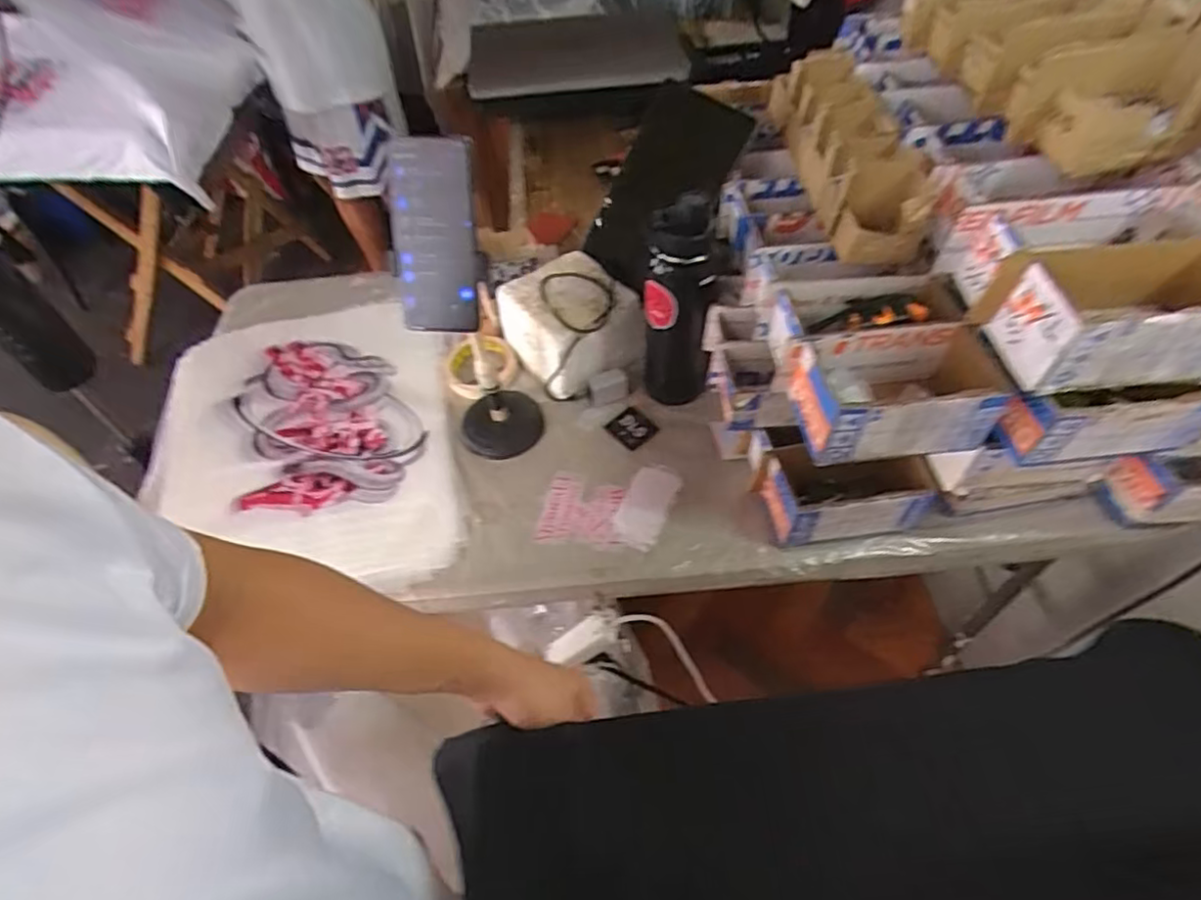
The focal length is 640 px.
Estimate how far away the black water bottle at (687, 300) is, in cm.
76.7
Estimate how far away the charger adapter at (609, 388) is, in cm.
83.9
